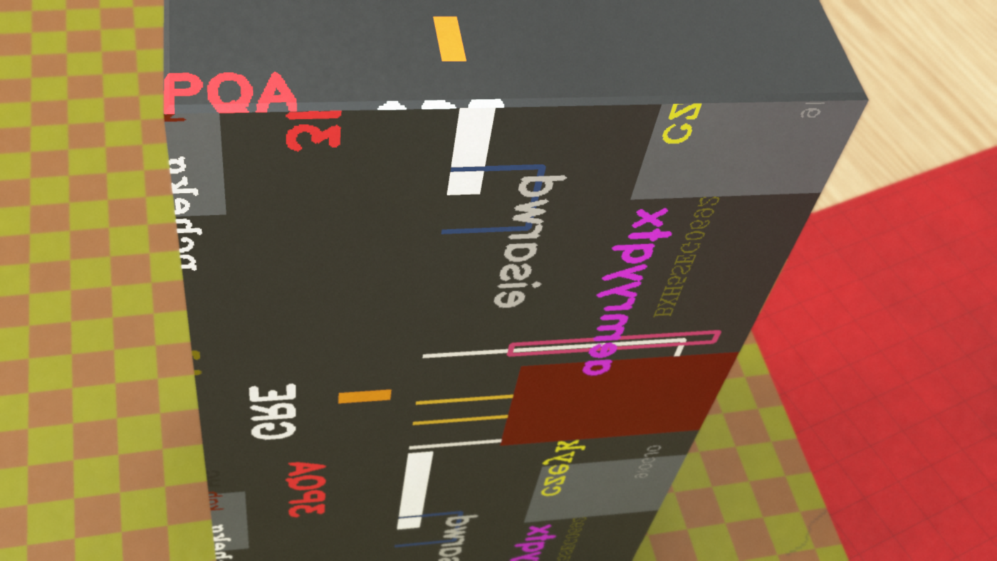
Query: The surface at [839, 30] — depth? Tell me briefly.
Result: The surface at [839, 30] sits about 158.6 cm away.
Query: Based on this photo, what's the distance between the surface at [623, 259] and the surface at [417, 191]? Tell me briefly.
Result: 3.9 cm
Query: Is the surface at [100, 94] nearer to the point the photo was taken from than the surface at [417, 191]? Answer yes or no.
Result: No.
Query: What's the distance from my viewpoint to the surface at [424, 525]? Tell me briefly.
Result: Estimated at 25.5 cm.
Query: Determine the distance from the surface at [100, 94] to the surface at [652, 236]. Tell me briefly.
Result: Looks like 24.9 cm.
